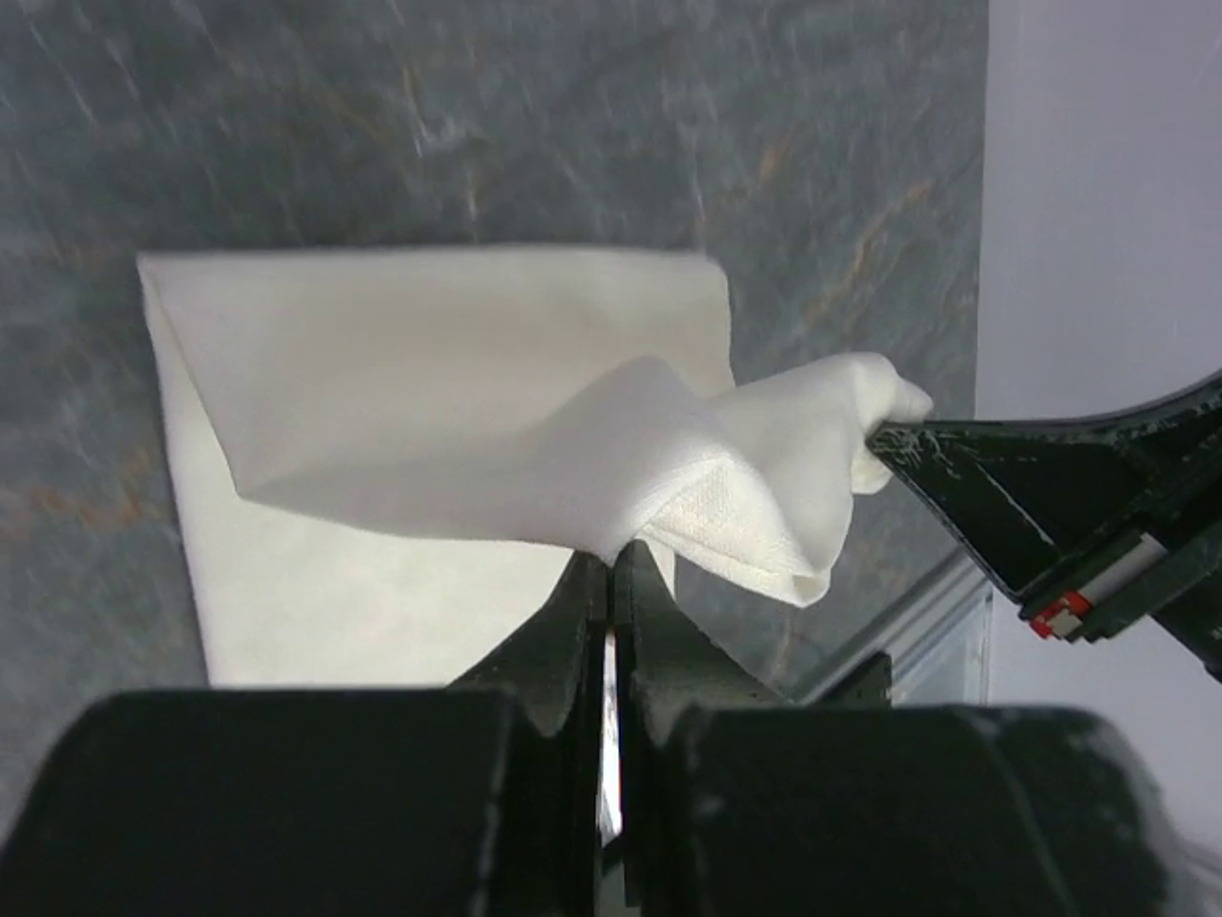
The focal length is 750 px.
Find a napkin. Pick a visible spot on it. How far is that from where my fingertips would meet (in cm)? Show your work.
Where the fingertips would meet: pixel (613, 555), depth ≈ 14.9 cm
Napkin: pixel (401, 428), depth ≈ 28.8 cm
Ahead = object depth − fingertip depth = 28.8 − 14.9 = 13.9 cm
Right of the fingertips ≈ -8.3 cm
Down from the fingertips ≈ -3.1 cm
Total distance = √(ahead² + right² + down²) = √(13.9² + (-8.3)² + (-3.1)²) = 16.5 cm
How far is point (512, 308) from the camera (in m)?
0.326
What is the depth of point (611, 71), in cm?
34.5
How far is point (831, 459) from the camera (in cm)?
26.6
